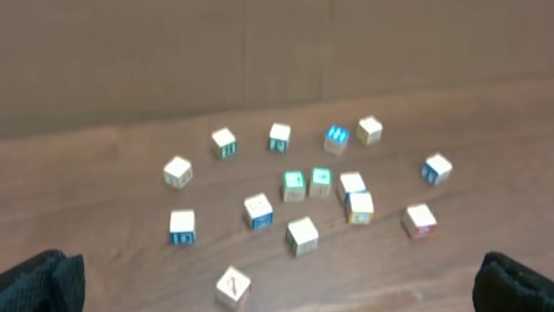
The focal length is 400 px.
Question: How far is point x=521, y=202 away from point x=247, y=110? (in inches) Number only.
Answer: 18

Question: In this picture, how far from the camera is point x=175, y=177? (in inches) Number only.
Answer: 23

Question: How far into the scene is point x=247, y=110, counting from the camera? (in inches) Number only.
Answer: 29

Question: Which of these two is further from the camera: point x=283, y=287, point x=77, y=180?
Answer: point x=77, y=180

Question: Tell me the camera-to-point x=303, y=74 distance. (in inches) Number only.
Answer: 28

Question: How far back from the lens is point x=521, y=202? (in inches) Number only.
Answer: 24

